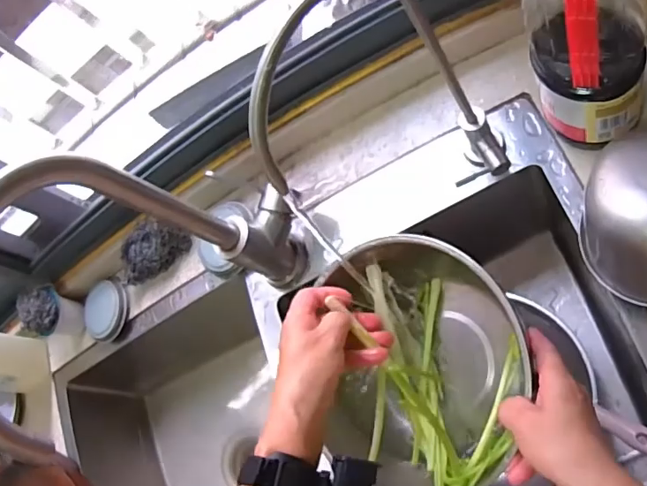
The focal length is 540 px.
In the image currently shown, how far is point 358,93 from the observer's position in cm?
56.4

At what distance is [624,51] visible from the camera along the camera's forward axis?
1.200 feet

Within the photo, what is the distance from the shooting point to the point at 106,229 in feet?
2.130

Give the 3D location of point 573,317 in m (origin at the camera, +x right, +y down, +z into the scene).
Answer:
(0.288, 0.085, 0.579)

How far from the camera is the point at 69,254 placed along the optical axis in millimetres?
670

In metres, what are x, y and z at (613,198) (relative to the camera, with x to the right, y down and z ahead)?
(0.214, -0.036, 0.363)

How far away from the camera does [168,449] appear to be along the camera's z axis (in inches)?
30.89

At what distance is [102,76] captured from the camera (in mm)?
812

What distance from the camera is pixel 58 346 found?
720 mm

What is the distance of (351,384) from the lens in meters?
0.518

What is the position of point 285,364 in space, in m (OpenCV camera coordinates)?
(-0.030, 0.090, 0.403)

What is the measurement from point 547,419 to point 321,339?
0.585 feet

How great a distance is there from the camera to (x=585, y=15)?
11.50 inches

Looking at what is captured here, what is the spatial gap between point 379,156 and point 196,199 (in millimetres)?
236

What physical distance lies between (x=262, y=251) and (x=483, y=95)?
0.902 feet
